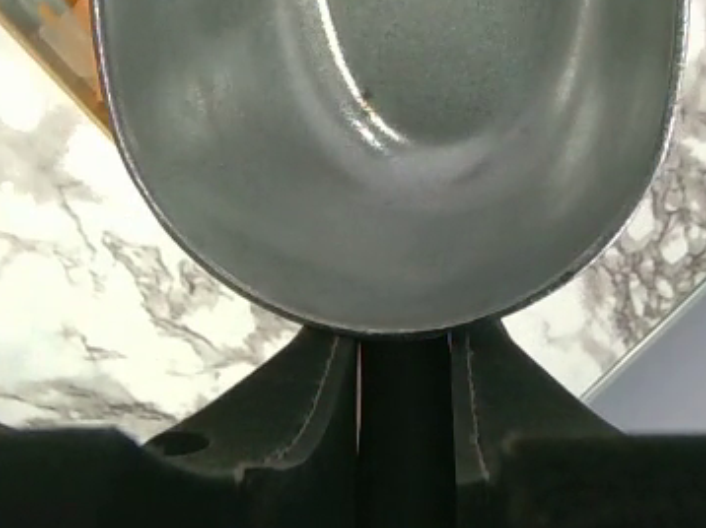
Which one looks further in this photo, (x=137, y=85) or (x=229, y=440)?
(x=137, y=85)

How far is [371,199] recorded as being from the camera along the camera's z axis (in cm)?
12.2

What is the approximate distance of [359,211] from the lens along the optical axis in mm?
121

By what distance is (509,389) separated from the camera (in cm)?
9.0

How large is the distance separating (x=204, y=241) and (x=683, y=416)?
516 mm

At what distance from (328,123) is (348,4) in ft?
0.065

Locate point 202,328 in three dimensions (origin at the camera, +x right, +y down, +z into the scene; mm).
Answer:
(-81, 34, 441)

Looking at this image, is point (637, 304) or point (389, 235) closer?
point (389, 235)

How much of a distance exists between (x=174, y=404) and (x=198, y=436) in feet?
1.292

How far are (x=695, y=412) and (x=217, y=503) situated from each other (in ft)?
1.840

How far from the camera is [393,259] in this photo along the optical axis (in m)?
0.116

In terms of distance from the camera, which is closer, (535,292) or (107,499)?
(107,499)

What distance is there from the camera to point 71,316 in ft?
1.361

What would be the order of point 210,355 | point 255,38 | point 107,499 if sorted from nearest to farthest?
point 107,499 < point 255,38 < point 210,355

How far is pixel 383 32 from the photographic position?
126mm

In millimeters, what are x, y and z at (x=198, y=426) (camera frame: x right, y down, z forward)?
(-16, 17, 84)

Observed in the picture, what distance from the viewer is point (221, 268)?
11.1cm

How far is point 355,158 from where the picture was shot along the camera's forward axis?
0.126m

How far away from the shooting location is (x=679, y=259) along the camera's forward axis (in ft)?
1.724

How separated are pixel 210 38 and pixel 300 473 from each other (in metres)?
0.076

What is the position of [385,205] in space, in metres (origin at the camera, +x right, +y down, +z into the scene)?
(0.005, -0.009, 0.122)

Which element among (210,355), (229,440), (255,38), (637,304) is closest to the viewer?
(229,440)

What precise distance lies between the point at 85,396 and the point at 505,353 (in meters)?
0.379
